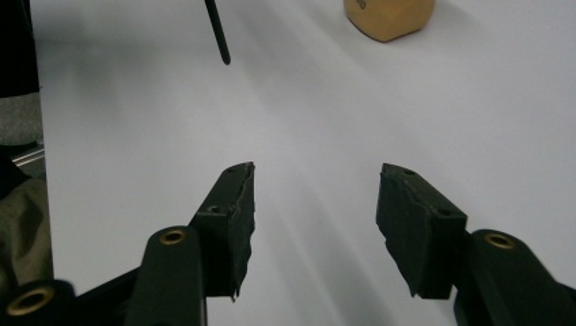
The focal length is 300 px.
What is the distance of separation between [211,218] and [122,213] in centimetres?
16.0

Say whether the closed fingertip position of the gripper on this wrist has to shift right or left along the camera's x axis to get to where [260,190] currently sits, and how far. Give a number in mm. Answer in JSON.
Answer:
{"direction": "left", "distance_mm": 27}

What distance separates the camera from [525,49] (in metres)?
0.24

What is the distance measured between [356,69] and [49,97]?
28.0cm

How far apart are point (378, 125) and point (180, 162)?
0.486 ft

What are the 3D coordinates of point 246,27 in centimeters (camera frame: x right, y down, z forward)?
(-4.2, -13.7, 29.9)

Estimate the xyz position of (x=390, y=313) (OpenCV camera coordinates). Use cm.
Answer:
(5.3, 7.8, 15.2)

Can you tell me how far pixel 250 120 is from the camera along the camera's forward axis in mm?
232

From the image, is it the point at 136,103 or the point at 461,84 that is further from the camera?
the point at 136,103

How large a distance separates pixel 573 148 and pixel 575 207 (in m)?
0.04

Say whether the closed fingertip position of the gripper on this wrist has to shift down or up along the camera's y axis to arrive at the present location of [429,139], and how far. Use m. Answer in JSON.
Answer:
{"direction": "up", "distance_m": 0.023}

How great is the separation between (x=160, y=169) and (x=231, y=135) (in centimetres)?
5.7

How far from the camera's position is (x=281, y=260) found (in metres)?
0.17

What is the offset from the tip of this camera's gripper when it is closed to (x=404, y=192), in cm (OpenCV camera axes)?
(2.5, 0.2, -2.7)

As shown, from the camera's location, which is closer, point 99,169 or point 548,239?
point 548,239

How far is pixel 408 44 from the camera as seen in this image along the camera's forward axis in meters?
0.26

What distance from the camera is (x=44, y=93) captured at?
0.28m

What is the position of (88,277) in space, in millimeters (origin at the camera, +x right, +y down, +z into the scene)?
(-120, 70, 178)

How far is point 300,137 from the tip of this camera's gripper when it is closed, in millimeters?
108

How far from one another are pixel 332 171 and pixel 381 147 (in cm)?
3.9

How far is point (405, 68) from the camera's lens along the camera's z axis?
0.24 meters

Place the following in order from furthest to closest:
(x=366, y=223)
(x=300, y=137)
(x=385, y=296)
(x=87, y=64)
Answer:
(x=87, y=64), (x=300, y=137), (x=366, y=223), (x=385, y=296)

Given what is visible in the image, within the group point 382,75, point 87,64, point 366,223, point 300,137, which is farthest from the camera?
point 87,64

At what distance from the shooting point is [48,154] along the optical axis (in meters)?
0.23

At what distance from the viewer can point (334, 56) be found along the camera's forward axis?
0.858 feet

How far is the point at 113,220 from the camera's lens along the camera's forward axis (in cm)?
19.7

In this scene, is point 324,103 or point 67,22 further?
point 67,22
